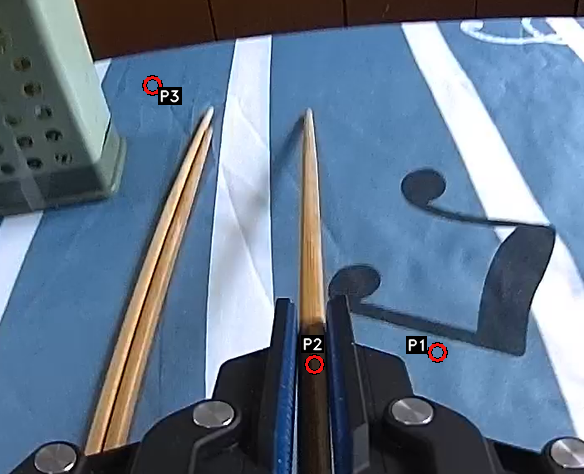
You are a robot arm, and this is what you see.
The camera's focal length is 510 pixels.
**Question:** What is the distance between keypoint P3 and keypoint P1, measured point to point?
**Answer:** ~0.271 m

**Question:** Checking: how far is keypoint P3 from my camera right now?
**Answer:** ~0.348 m

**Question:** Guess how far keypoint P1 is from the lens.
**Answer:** ~0.188 m

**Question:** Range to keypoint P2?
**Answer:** ~0.116 m

